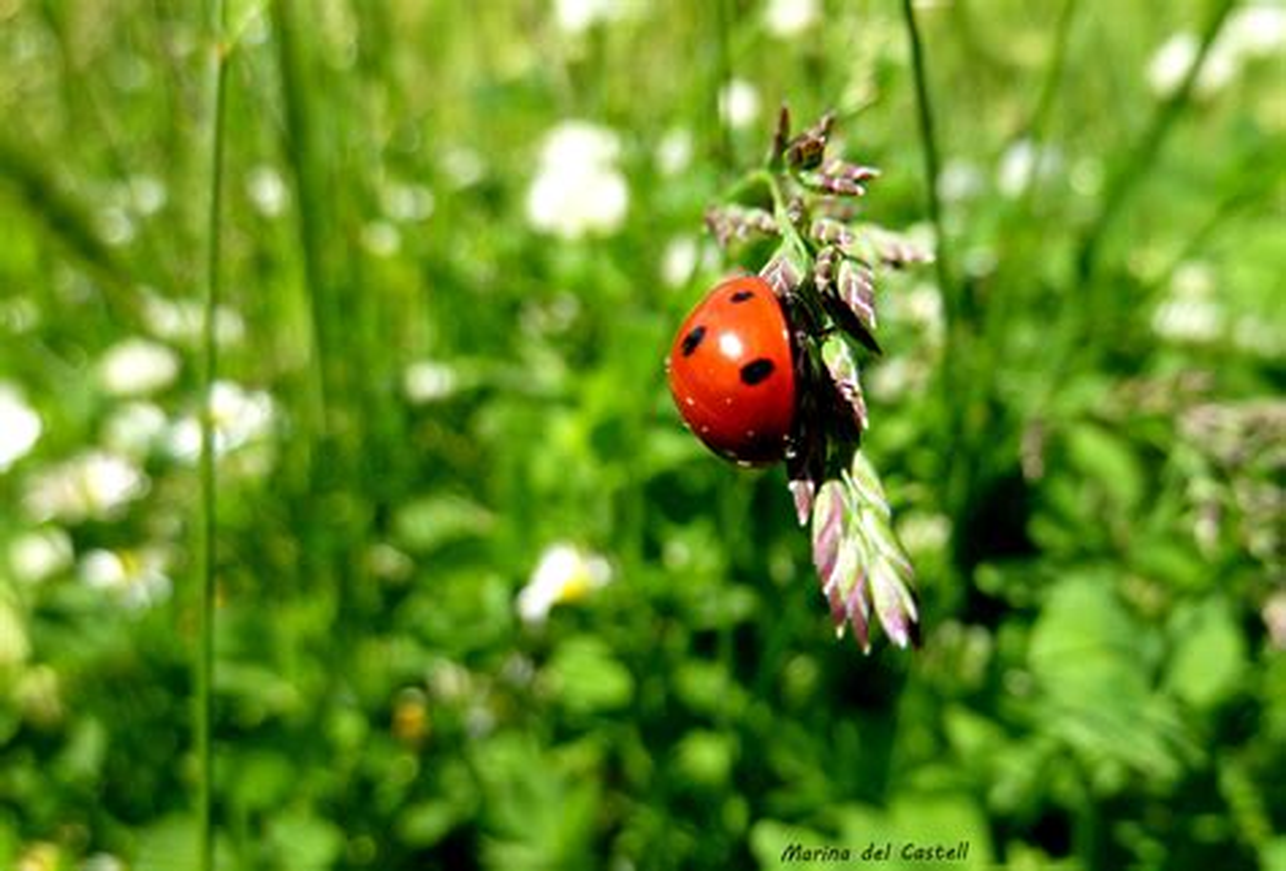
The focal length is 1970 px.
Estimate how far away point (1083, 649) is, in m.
0.235
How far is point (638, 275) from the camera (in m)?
0.310
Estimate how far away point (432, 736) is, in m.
0.276
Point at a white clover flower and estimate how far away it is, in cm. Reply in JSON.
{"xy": [579, 183], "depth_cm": 32.1}
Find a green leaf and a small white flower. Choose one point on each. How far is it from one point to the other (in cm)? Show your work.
Green leaf: pixel (1205, 652), depth ~ 23.3 cm
Small white flower: pixel (85, 489), depth ~ 31.0 cm
Offset in the image plane ~ 15.5 cm
Depth offset = 31.0 - 23.3 = 7.7 cm
Straight-line distance = sqrt(offset in the image plane**2 + depth offset**2) = sqrt(15.5**2 + 7.7**2) = 17.3 cm
